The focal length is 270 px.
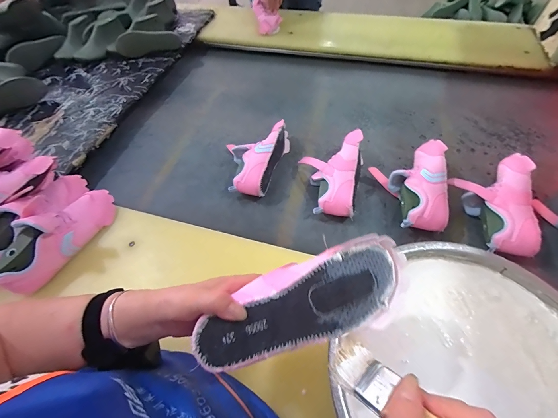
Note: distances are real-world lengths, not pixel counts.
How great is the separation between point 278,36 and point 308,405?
1106mm

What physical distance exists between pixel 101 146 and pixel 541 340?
3.223ft

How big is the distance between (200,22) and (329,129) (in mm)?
750

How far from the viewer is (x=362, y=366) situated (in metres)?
0.25

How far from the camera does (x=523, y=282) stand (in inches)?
15.78

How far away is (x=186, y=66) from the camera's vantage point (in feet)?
3.24

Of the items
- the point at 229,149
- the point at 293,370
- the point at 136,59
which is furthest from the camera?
the point at 136,59

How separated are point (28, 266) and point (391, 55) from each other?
1.16 meters

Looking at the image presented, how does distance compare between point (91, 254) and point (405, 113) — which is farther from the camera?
point (405, 113)

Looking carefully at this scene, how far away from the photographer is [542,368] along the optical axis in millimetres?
354

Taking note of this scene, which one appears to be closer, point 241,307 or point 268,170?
point 241,307

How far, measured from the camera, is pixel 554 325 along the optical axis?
37.7 cm

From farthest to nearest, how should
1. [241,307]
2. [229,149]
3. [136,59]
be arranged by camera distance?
[136,59] > [229,149] > [241,307]

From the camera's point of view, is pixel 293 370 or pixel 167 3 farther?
pixel 167 3

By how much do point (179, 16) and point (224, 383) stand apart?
1.26 meters

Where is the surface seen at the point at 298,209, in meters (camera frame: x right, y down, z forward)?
(0.046, 0.001, 0.647)

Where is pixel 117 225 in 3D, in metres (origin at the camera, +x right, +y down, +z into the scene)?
(-0.349, 0.035, 0.585)

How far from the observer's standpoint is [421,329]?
383 mm

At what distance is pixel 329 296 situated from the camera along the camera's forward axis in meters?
0.28

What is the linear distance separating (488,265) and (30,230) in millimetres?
777

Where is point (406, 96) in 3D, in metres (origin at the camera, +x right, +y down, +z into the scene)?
(0.399, -0.357, 0.864)

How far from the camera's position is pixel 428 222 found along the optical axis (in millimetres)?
555

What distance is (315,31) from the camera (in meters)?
1.01
